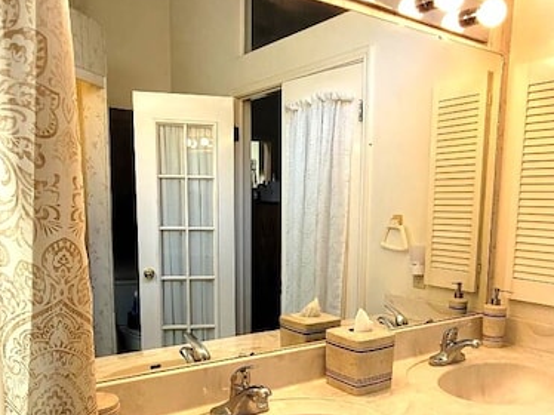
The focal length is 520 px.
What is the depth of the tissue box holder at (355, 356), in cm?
137.5
